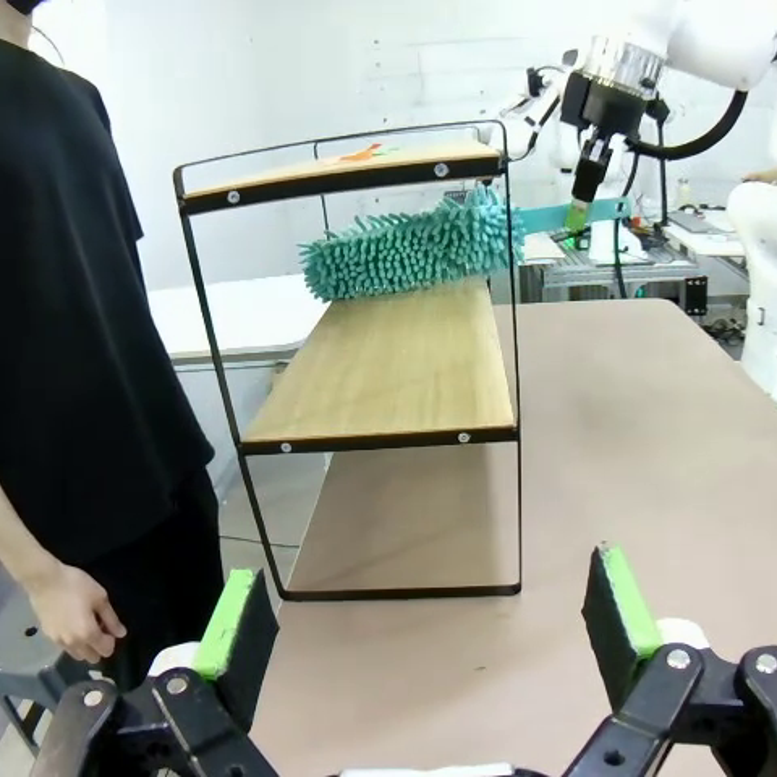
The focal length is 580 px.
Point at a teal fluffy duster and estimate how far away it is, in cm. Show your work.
Location: (402, 251)
Edge pixels: (399, 215), (415, 289)
Size in pixels = sqrt((415 - 399)^2 + (289 - 215)^2) = 76 px
Actual size ≈ 9.4 cm
Depth = focal length * actual size / size in pixels = 580 * 9.4 / 76 = 71.7 cm
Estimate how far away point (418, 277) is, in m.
0.700
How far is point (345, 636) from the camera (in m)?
0.443
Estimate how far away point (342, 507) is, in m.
0.609
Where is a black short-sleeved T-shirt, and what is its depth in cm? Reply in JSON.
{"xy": [2, 227], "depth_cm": 44.2}
